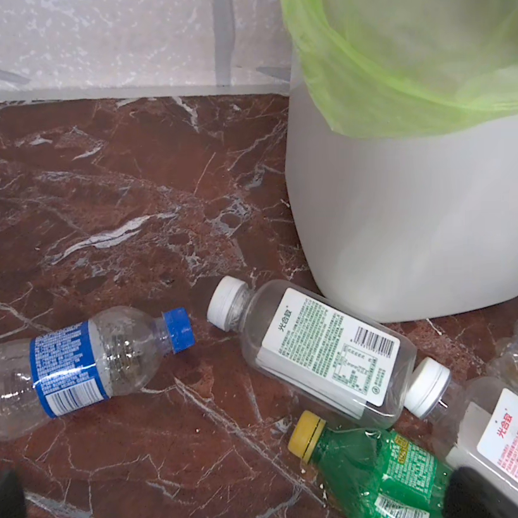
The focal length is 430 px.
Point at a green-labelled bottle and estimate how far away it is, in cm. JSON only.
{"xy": [383, 477], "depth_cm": 28.4}
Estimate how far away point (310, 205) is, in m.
0.334
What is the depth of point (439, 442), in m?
0.305
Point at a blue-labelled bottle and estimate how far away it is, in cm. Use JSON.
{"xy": [42, 377], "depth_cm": 28.8}
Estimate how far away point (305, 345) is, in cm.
31.6
